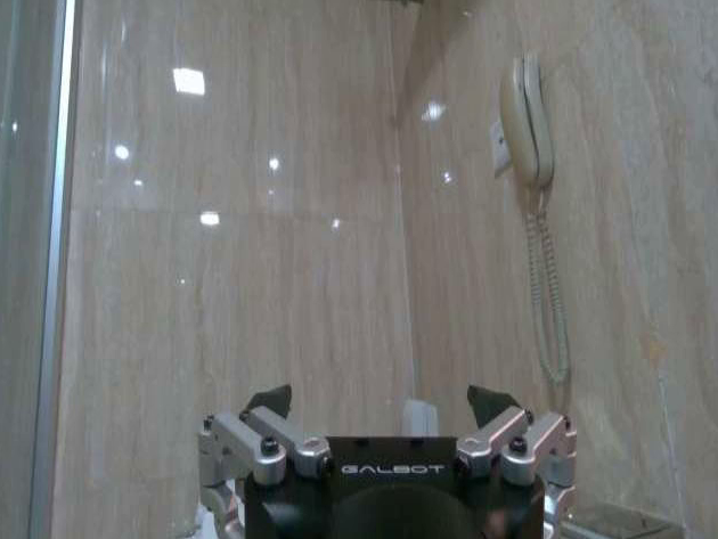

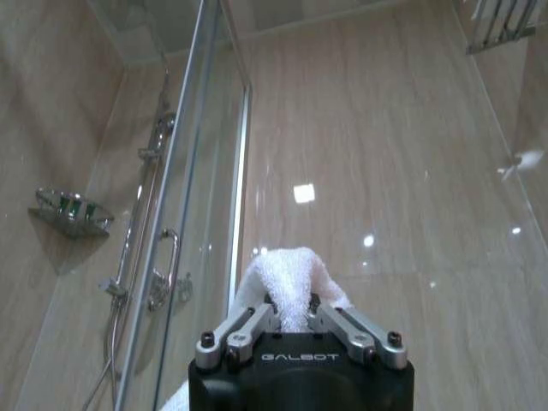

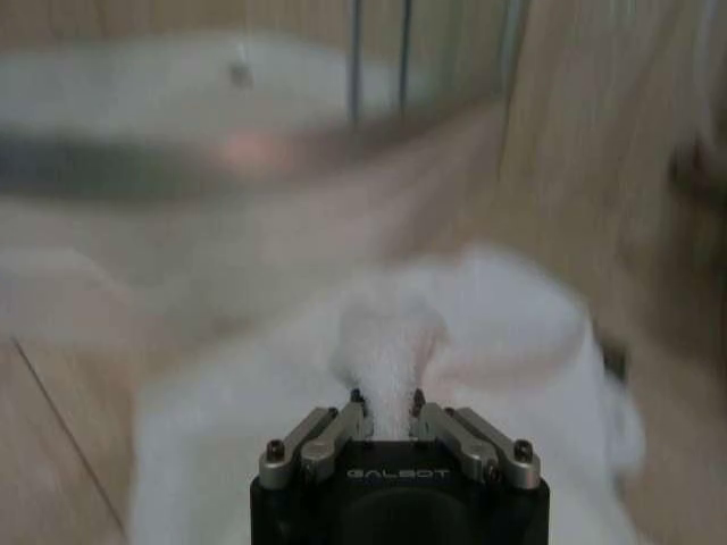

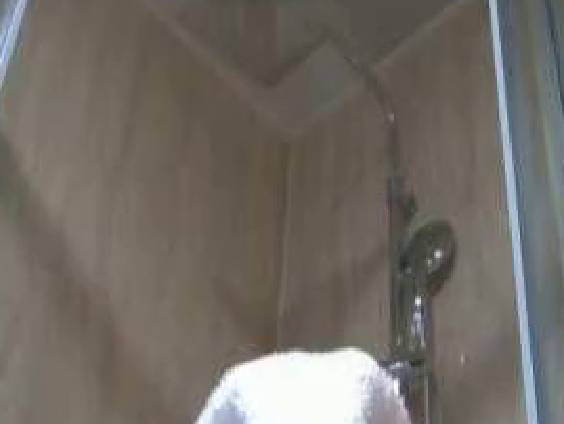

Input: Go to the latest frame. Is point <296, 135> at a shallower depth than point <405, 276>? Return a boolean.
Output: false
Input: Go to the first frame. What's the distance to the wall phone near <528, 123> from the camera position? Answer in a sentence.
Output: Judging by eye, the wall phone near <528, 123> is 742 millimetres from the camera.
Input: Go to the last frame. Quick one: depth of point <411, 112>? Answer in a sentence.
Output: The camera is separated from point <411, 112> by 1433 millimetres.
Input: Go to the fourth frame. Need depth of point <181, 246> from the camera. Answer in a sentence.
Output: Seen from the camera, point <181, 246> lies at a depth of 1403 millimetres.
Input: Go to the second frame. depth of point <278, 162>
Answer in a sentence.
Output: Point <278, 162> sits 1277 millimetres from the camera.
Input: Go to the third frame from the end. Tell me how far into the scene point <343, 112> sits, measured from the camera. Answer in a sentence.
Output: The depth of point <343, 112> is 1314 millimetres.
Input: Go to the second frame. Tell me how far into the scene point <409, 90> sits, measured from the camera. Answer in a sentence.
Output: The depth of point <409, 90> is 1286 millimetres.
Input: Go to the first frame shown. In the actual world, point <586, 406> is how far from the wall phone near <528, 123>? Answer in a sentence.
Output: In the real scene, point <586, 406> and the wall phone near <528, 123> are separated by 421 millimetres, point to point.
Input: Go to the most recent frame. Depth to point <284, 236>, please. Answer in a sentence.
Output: The depth of point <284, 236> is 1637 millimetres.
